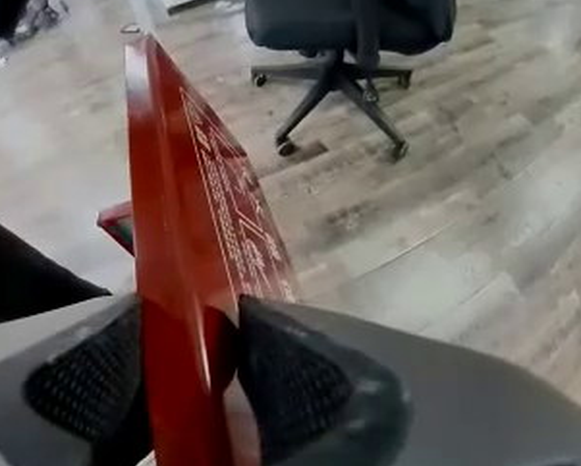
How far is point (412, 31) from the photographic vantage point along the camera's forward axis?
63.1 cm

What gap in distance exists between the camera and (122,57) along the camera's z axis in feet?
4.17

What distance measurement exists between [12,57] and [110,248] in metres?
2.27

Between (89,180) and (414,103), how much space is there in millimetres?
1321

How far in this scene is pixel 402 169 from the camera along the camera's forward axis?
0.98m

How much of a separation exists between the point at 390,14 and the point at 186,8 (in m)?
1.59

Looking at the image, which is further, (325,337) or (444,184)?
(444,184)

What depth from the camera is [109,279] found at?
790 mm

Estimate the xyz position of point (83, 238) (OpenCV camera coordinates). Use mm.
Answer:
(-681, 53, 836)

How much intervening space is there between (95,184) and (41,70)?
4.288 feet

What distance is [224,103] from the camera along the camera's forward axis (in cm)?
109.9

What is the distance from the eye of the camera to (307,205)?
3.026 ft

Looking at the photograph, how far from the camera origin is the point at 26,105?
1.12m

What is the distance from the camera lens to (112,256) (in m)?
0.82

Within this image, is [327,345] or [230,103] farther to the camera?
[230,103]

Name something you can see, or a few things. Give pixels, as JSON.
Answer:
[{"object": "red lid", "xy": [192, 236]}]

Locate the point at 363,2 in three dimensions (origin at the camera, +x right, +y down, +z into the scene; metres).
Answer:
(0.181, -0.442, 0.493)

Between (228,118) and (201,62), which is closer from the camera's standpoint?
(228,118)
